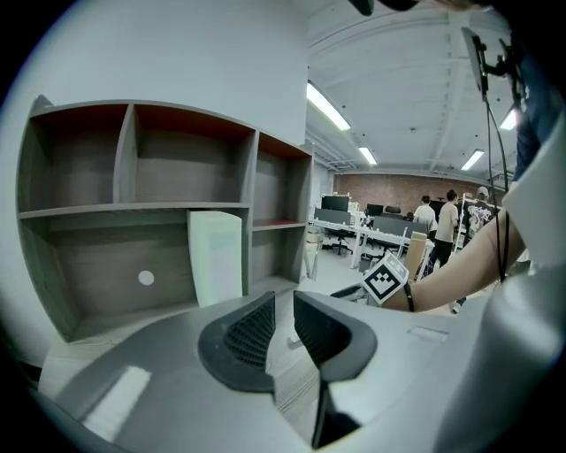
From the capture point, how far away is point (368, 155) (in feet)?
10.464

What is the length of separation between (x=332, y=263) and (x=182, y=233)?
277.5 centimetres

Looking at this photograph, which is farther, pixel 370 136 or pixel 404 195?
pixel 404 195

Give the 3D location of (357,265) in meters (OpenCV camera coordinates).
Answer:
(1.554, 0.838, 2.522)

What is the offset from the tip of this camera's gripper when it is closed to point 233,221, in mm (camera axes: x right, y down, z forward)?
(-84, -60, 83)

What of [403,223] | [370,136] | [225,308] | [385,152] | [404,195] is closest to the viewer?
[225,308]

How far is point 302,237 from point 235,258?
38.0 centimetres

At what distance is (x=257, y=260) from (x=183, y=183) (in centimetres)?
40.0

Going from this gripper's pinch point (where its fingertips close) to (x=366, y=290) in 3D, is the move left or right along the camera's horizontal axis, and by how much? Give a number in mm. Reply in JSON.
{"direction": "right", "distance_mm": 166}

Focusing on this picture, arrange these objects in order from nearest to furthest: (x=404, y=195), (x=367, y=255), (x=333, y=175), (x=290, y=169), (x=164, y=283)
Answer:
(x=164, y=283) → (x=290, y=169) → (x=367, y=255) → (x=404, y=195) → (x=333, y=175)

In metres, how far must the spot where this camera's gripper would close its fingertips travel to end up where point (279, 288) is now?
0.473

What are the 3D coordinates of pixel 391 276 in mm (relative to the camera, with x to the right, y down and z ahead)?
(193, 91, 192)

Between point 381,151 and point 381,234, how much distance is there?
3244 mm

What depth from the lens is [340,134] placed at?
2936 mm

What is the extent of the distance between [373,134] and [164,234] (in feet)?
13.802

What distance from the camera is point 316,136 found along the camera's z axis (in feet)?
10.031

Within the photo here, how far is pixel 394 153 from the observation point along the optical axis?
10.394 feet

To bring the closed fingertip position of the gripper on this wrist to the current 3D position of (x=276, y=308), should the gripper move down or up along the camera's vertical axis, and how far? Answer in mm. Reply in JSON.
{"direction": "down", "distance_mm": 231}

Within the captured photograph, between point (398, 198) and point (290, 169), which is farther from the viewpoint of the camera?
point (398, 198)

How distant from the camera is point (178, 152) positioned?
0.293m

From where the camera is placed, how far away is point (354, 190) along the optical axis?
505.1 centimetres

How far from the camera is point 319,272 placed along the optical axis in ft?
7.382

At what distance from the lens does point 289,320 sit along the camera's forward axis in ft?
1.196

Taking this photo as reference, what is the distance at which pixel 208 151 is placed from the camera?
350 mm

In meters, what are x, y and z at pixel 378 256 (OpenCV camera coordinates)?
(2.238, 0.716, 2.731)

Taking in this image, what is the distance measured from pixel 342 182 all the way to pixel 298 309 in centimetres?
609.8

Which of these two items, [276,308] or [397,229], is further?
[397,229]
